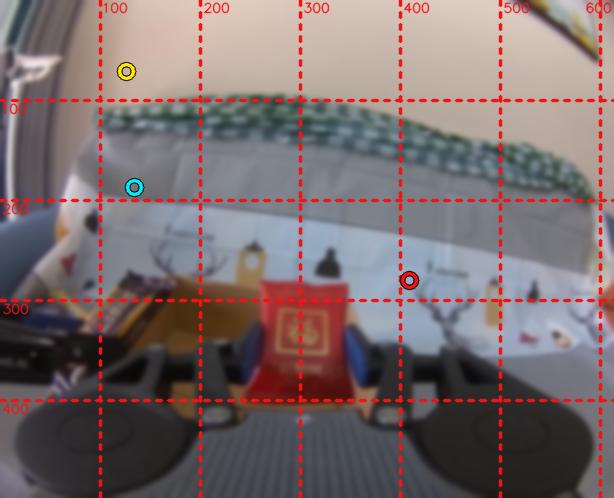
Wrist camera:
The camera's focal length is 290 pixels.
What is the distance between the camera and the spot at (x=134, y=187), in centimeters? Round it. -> 63 centimetres
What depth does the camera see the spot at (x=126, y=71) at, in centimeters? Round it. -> 72 centimetres
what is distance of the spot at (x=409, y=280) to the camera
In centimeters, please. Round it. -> 65 centimetres
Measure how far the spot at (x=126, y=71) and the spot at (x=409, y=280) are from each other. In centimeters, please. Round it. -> 108 centimetres
